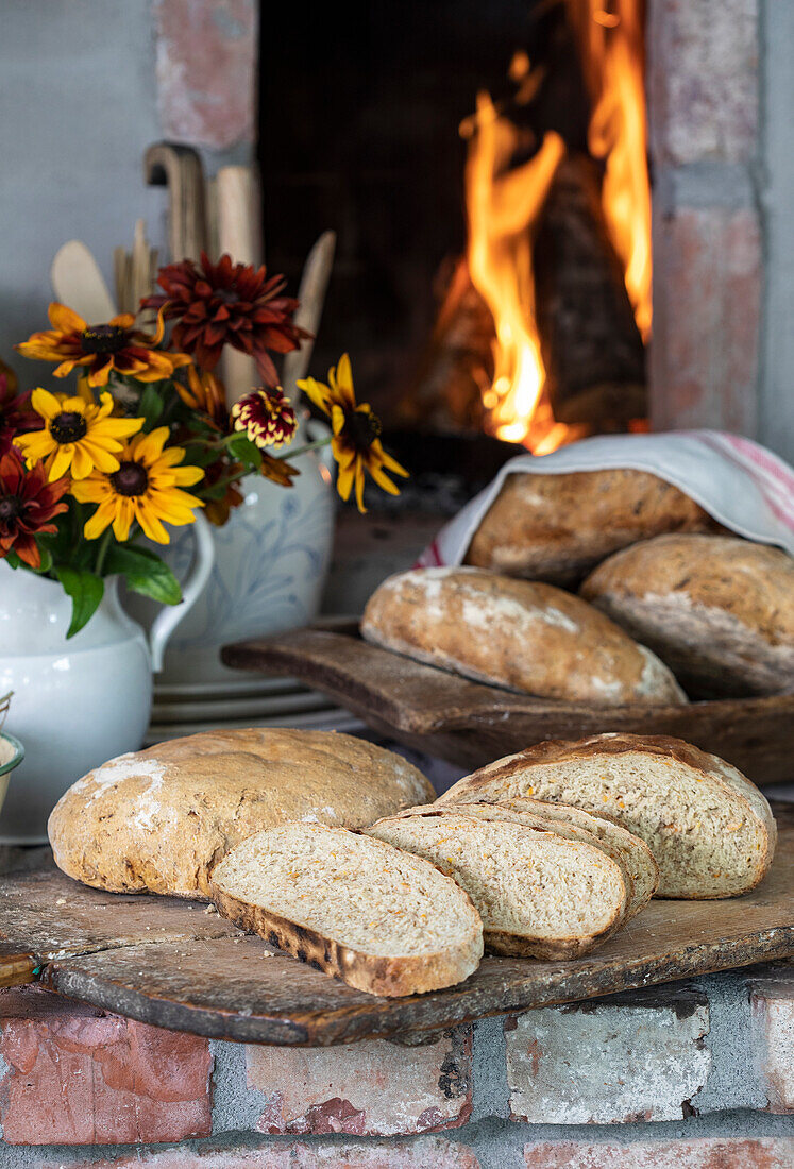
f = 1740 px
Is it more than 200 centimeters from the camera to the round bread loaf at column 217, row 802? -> No.
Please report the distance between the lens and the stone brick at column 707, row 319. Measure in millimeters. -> Approximately 1712 millimeters.
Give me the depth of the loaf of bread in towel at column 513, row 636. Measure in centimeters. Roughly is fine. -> Approximately 124 centimeters.
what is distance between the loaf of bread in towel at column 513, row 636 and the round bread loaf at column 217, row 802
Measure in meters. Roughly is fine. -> Approximately 0.29 meters.
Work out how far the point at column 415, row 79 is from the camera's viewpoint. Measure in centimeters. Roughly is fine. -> Approximately 243 centimeters.
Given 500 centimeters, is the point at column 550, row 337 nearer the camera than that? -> Yes.
